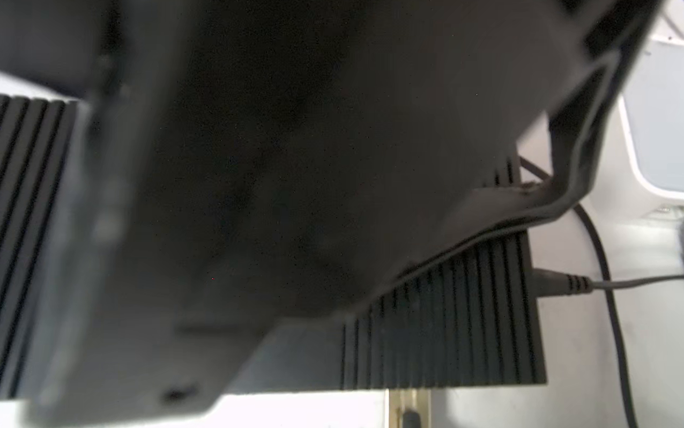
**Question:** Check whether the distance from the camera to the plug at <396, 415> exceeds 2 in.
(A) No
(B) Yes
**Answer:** (B)

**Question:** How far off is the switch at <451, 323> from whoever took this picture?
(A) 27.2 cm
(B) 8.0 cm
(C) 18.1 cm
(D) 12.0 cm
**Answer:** (B)

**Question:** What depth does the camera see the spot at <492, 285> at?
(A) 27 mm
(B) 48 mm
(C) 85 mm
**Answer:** (C)

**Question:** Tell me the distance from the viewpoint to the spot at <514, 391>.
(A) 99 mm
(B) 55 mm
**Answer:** (A)

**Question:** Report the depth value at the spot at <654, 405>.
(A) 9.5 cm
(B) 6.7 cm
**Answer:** (A)

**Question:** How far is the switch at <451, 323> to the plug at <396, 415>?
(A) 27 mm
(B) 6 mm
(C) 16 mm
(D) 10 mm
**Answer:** (A)

